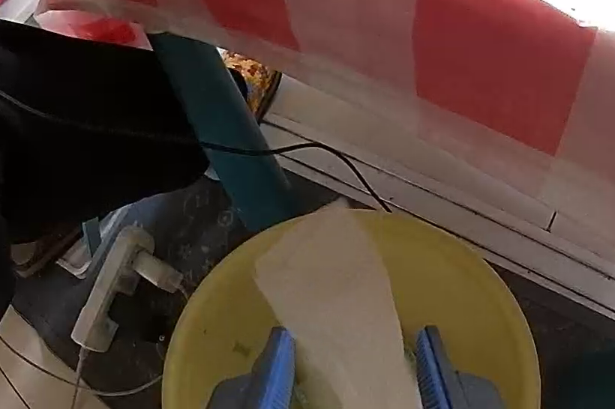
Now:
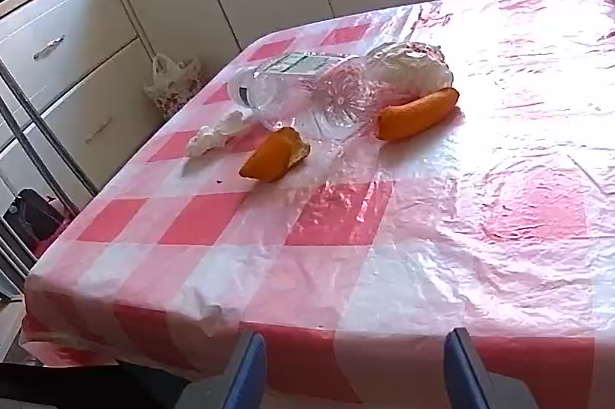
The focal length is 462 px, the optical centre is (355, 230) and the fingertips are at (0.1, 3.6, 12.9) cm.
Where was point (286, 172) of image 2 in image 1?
out of view
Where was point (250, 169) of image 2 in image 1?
out of view
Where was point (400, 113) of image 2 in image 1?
out of view
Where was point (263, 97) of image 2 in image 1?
out of view
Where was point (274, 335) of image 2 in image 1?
[491, 0]
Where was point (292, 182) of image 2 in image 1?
out of view
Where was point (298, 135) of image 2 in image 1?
out of view
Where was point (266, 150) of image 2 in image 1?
out of view
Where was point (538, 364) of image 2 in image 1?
out of view
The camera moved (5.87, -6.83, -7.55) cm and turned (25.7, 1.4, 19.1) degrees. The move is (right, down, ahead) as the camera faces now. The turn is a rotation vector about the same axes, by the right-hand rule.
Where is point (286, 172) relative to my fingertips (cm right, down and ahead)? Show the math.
Match in image 1: out of view, so can't triangulate
Depth by eye ≈ 32.4 cm
Right of the camera = (x − centre x) × depth ÷ focal length = (286 − 355) × 32.4 ÷ 462 = -4.8 cm
Down from the camera = (y − centre y) × depth ÷ focal length = (172 − 230) × 32.4 ÷ 462 = -4.1 cm
Offset = (right, down, depth) − fingertips = (-4.8, -4.1, 32.4) − (0.1, 3.6, 12.9) = (-4.9, -7.7, 19.5) cm
Would closing now pinch that exact spot? no
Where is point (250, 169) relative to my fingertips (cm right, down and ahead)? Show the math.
Match in image 1: out of view, so can't triangulate
Depth by eye ≈ 31.5 cm
Right of the camera ≈ -7.4 cm
Down from the camera ≈ -4.3 cm
Offset = (right, down, depth) − fingertips = (-7.4, -4.3, 31.5) − (0.1, 3.6, 12.9) = (-7.5, -7.9, 18.6) cm
Would closing now pinch that exact spot? no
